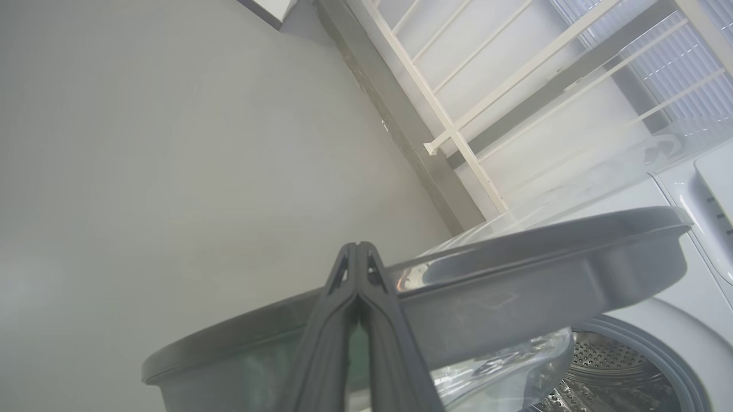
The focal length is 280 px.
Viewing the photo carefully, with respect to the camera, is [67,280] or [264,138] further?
[264,138]

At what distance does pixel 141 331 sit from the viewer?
46.9cm

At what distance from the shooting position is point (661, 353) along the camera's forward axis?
301 millimetres

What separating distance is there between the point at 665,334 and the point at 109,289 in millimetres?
814

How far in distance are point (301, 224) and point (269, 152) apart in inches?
9.27

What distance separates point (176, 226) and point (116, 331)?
212 millimetres

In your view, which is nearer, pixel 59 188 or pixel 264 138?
pixel 59 188

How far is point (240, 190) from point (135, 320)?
13.55 inches

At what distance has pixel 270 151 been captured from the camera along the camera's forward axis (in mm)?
816

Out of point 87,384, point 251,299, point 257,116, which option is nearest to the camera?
point 87,384

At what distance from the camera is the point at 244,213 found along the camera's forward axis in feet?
2.269

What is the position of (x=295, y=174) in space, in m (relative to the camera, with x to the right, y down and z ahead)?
(-0.213, -0.075, 0.838)

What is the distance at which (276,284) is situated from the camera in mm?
660

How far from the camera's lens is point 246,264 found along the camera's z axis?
638mm

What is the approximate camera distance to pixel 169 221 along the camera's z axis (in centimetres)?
58.0

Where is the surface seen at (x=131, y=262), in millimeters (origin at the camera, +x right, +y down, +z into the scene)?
(-438, 116, 507)

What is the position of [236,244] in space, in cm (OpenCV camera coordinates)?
(-30.1, 10.3, 64.5)

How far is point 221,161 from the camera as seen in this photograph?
716 mm

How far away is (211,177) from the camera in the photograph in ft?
2.235

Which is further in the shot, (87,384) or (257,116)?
(257,116)

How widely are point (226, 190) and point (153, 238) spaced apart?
0.191 metres

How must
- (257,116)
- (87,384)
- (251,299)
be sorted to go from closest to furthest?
1. (87,384)
2. (251,299)
3. (257,116)

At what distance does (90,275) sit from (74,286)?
2.6 cm
